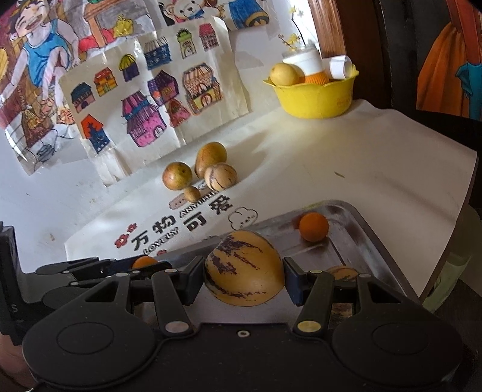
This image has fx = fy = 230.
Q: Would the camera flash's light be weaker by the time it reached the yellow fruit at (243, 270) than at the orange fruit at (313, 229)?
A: no
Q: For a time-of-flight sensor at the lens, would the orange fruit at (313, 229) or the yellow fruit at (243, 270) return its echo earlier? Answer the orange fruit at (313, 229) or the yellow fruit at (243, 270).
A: the yellow fruit
